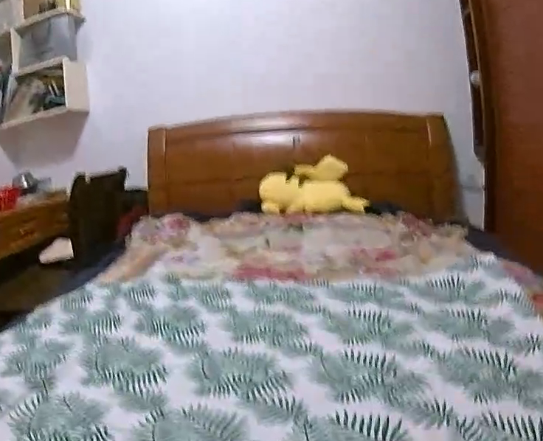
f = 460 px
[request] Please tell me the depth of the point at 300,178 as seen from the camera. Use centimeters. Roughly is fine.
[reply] Somewhere near 210 cm.
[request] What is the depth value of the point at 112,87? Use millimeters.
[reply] Depth: 2408 mm.
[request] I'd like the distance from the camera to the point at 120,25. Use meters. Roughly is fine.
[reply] 2.38 m from the camera.
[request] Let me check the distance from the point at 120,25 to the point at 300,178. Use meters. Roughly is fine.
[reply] Approximately 1.36 m.
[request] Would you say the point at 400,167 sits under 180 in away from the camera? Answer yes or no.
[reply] yes
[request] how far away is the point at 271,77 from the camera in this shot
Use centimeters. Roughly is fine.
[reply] I'd say 227 cm.
